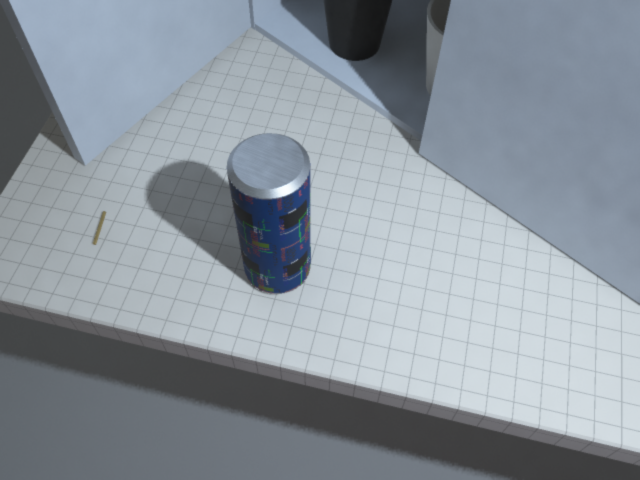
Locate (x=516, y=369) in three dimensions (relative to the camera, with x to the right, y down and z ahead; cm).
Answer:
(14.4, 9.5, 48.1)

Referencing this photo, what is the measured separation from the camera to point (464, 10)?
447 millimetres

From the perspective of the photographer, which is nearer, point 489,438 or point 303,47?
point 303,47

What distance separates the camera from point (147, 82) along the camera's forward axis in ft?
1.924

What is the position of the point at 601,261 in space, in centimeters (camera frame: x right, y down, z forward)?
(21.8, 1.7, 50.8)

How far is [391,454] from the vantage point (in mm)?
1057

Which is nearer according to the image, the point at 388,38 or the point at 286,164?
the point at 286,164

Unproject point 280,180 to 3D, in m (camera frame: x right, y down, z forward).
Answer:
(-0.024, -0.037, 0.404)

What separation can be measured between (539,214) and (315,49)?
277 millimetres

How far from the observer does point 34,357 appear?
1.140m

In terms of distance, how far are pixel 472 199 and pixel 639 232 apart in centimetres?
14.1

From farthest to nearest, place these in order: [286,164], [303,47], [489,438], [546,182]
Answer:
1. [489,438]
2. [303,47]
3. [546,182]
4. [286,164]

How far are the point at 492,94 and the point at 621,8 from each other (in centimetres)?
12.1

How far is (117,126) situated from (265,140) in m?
0.221

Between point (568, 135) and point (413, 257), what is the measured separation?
151mm

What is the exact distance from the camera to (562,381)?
47.7 cm

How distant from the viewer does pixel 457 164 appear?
55.8 cm

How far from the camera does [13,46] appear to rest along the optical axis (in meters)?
1.559

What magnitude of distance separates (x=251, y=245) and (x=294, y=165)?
75 millimetres

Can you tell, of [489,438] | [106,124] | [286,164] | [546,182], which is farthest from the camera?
[489,438]

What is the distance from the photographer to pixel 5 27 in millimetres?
1594

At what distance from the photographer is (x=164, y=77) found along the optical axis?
60.2cm

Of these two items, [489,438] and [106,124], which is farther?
[489,438]
